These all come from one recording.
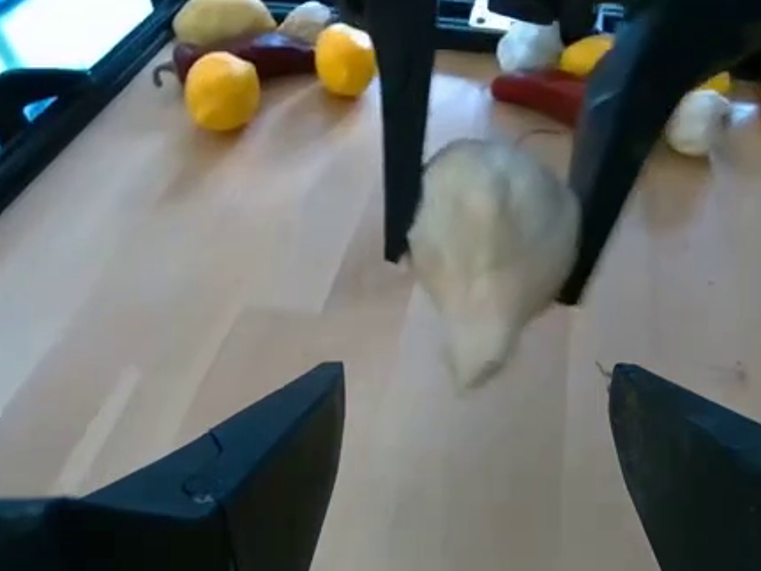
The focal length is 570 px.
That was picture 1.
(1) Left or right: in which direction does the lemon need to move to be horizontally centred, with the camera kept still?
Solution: right
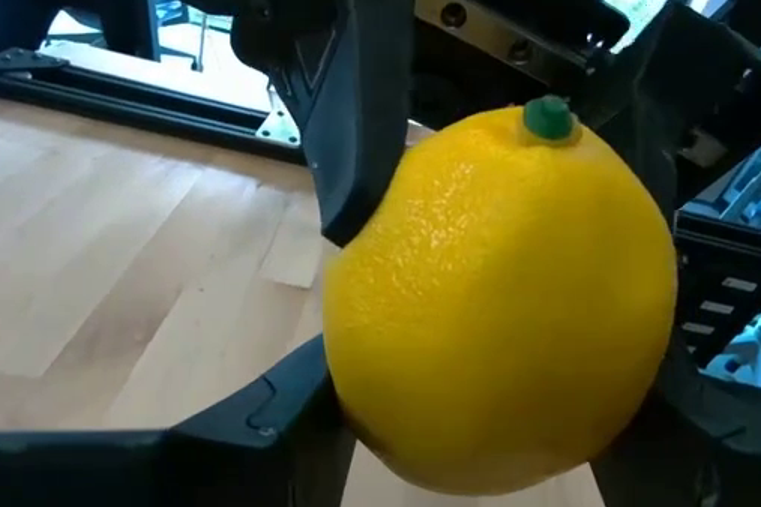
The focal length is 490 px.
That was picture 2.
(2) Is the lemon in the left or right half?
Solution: right
